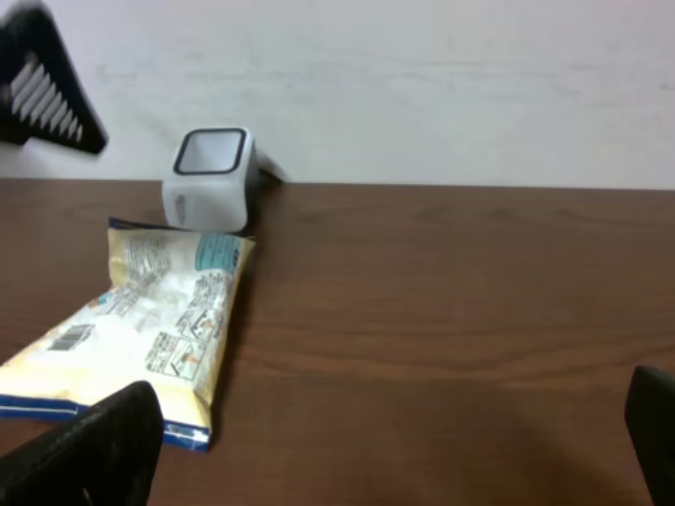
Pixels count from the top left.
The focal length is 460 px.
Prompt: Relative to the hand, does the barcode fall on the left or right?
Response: Left.

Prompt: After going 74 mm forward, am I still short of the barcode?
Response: Yep.

